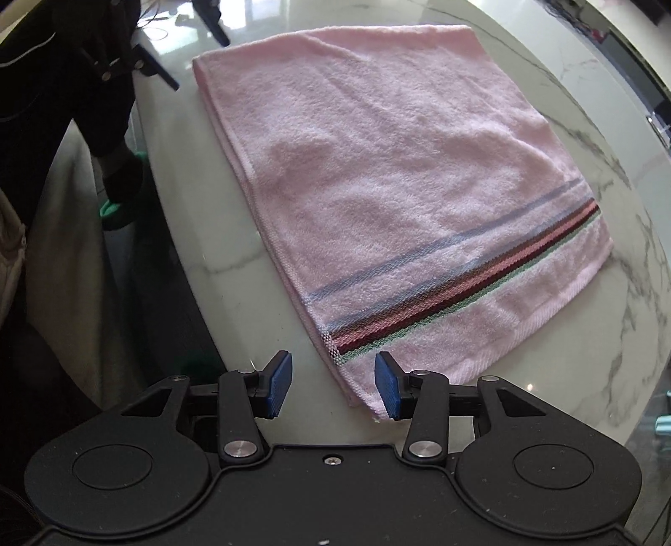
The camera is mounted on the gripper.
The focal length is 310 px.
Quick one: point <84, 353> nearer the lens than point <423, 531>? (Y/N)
N.
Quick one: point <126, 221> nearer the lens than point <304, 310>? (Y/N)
N.
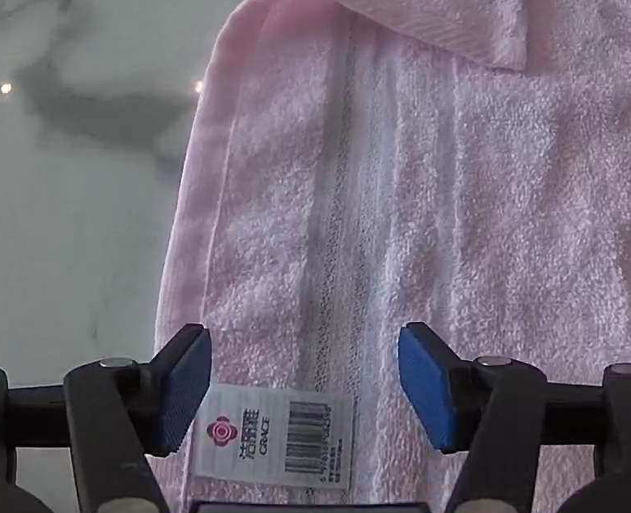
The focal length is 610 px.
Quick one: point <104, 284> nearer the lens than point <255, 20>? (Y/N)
Y.
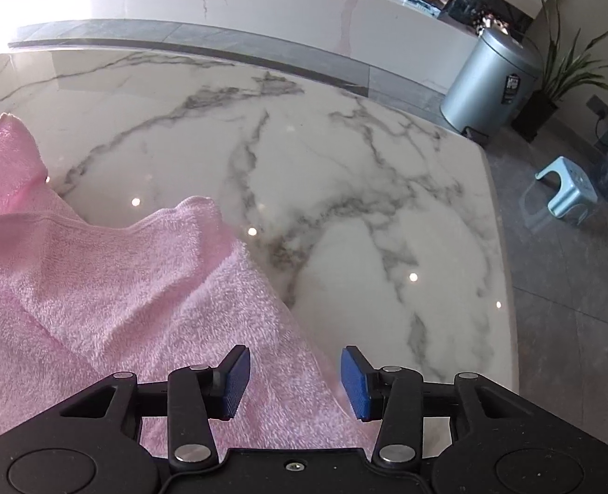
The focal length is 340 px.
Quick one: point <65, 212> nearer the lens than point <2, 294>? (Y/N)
N.
